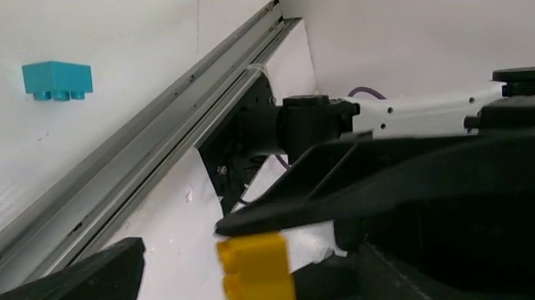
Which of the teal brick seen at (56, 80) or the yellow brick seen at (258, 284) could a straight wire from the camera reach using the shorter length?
the yellow brick

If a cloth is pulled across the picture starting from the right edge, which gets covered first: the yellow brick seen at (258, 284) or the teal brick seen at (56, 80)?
the yellow brick

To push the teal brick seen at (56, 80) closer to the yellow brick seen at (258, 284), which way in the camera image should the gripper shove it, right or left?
right

